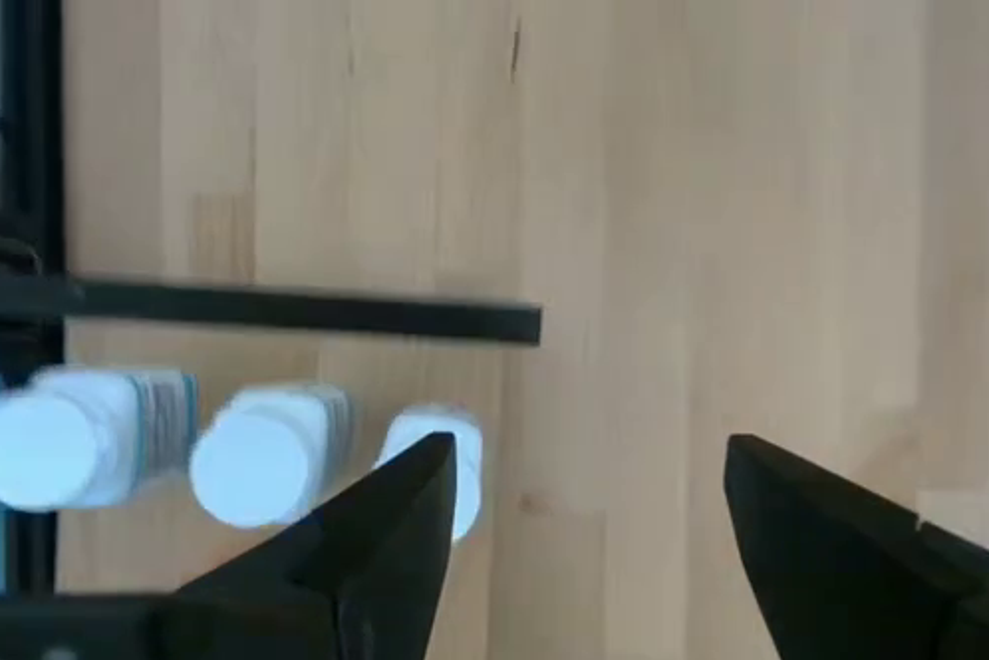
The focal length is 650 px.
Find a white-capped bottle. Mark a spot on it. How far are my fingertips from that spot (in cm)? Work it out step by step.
Where the fingertips would meet: at (588, 464), depth ≈ 10.9 cm
White-capped bottle: at (82, 436), depth ≈ 21.2 cm
Forward = object depth - fingertip depth = 21.2 - 10.9 = 10.3 cm
Right of the fingertips ≈ -15.8 cm
Down from the fingertips ≈ 0.9 cm
Distance = √(forward² + right² + down²) = √(10.3² + (-15.8)² + 0.9²) = 18.9 cm
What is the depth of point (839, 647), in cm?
7.3
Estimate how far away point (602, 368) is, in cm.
36.0
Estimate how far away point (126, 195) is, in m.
0.334
